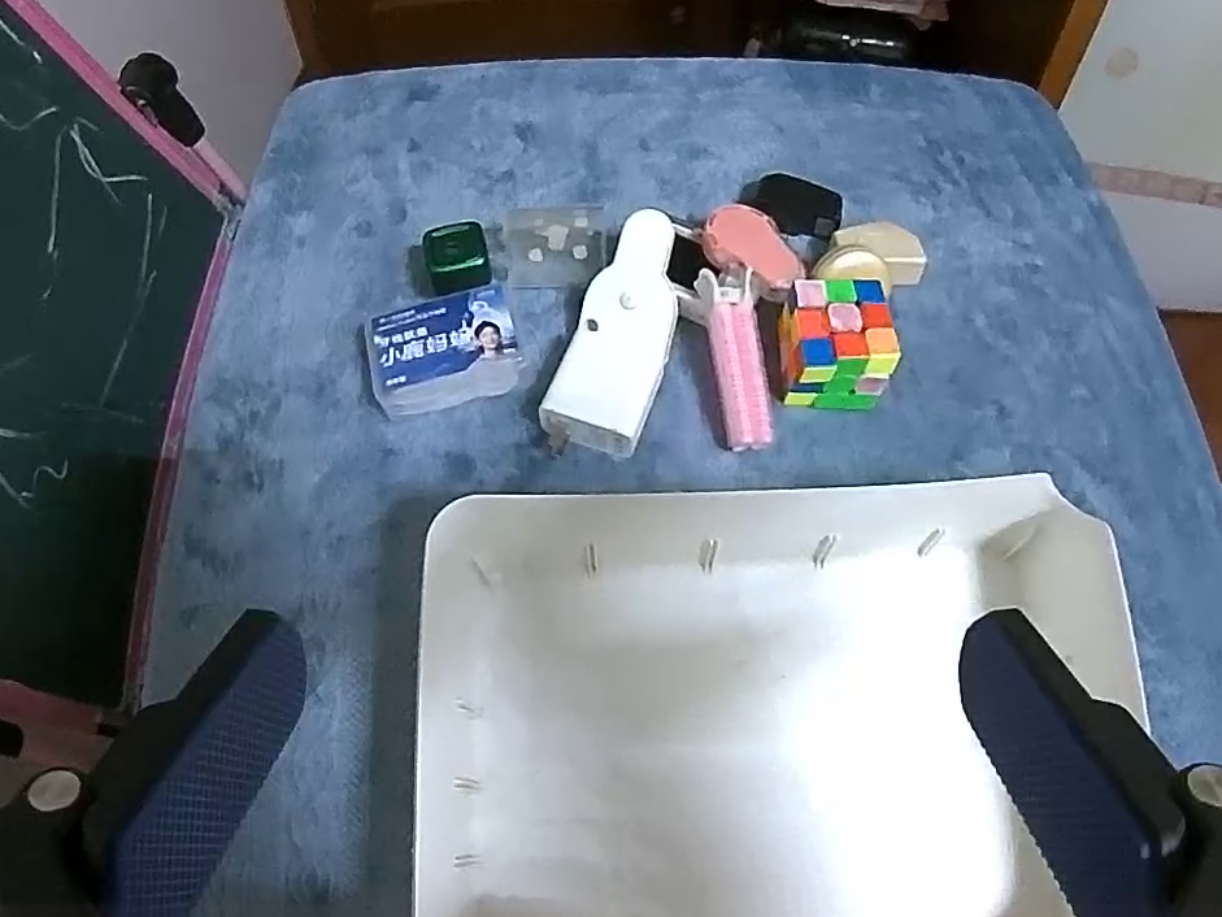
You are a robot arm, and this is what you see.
If this image were split down the middle into two tiles, which tile would lack the cube at (842, 351), left or right?
left
To set a sponge in the opposite half of the image from the part of the blue plush cloth at (1036, 357), should the robot put it in the right or left half?
left
Pulling the blue plush cloth at (1036, 357) to centre it in the picture: is the leading edge its left or right side?
left
